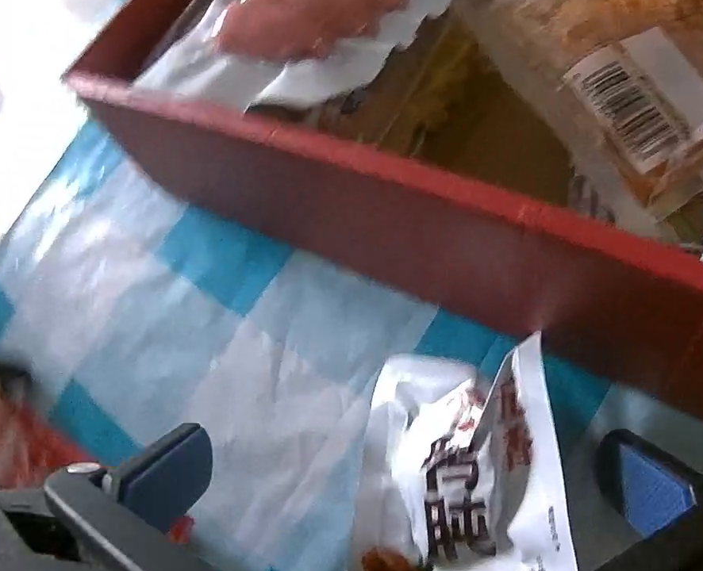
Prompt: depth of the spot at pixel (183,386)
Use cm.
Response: The distance between the lens and the spot at pixel (183,386) is 19.1 cm.

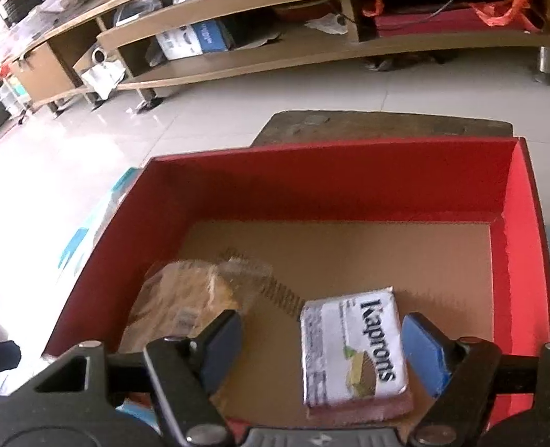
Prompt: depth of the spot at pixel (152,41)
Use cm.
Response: The distance between the lens and the spot at pixel (152,41) is 105.2 cm.

